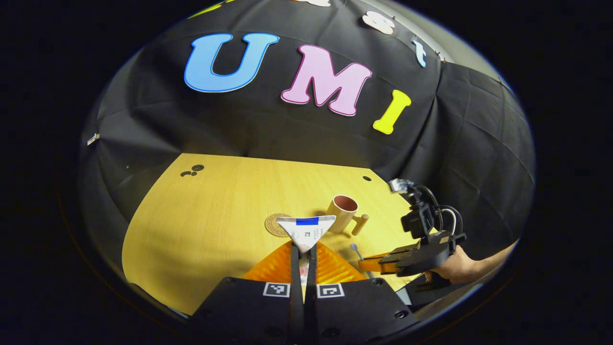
Q: For this image, is the camera closer to the surface at 423,234 or not, when compared with the surface at 187,162? True or false?
A: True.
Q: What's the camera depth reading for the surface at 311,284?
A: 2.7 in.
Q: depth of the surface at 216,231
A: 12.3 in.
Q: How far would I have to move to get from the surface at 319,161 to the surface at 244,222 in a straight line?
A: 21.3 in.
Q: In terms of distance to the camera, which is greater: the surface at 244,222 or the surface at 319,161?
A: The surface at 319,161.
